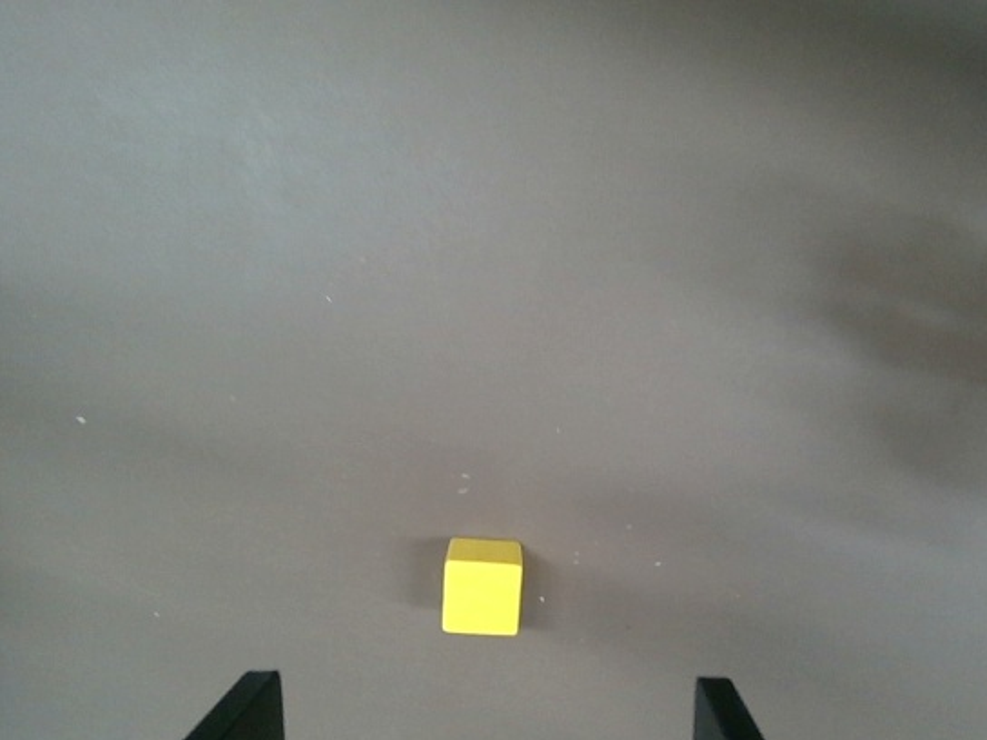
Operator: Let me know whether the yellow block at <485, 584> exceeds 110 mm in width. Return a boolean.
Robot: false
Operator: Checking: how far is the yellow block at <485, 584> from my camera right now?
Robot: approx. 45.7 cm
